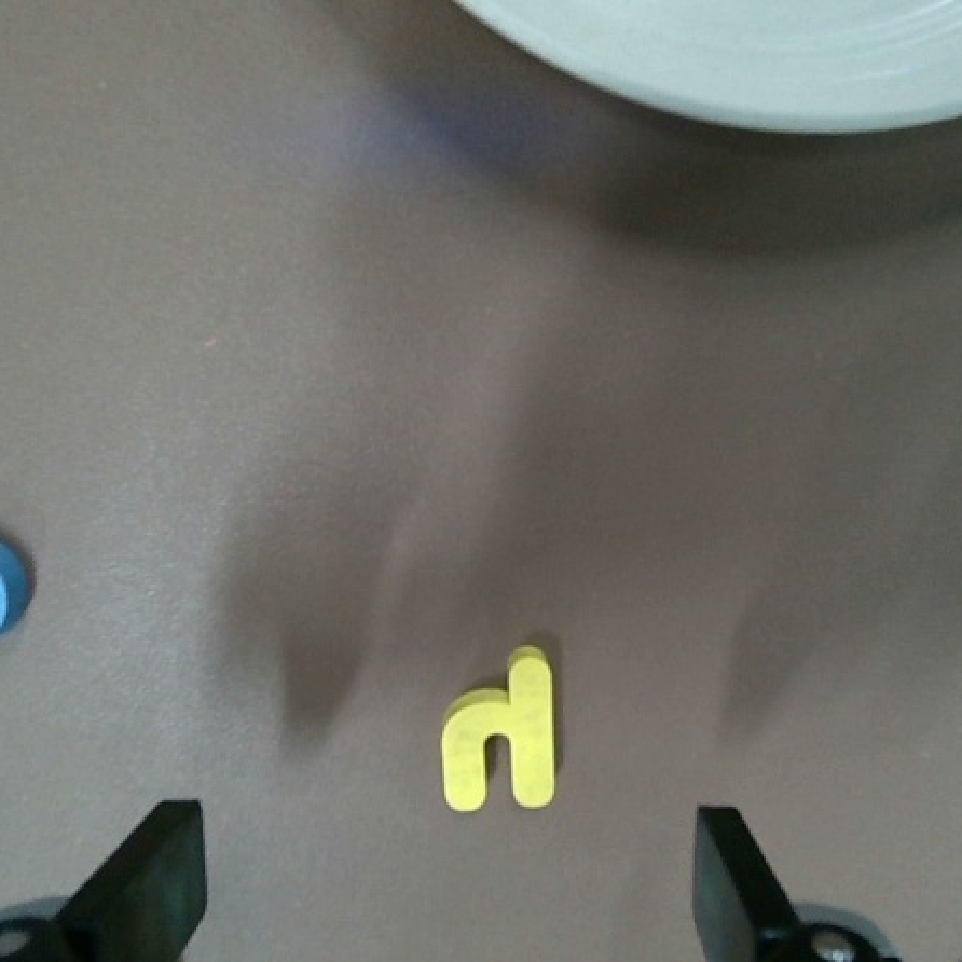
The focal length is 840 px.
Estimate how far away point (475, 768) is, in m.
0.176
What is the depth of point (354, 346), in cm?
16.2
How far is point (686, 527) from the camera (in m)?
0.172
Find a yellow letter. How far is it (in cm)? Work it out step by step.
Pixel: (518, 712)
Edges: (443, 729), (553, 729)
Span in pixels = 553 - 443 = 110 px
True span ≈ 2.3 cm
Distance = focal length × true span / span in pixels = 840 × 2.3 / 110 = 17.6 cm
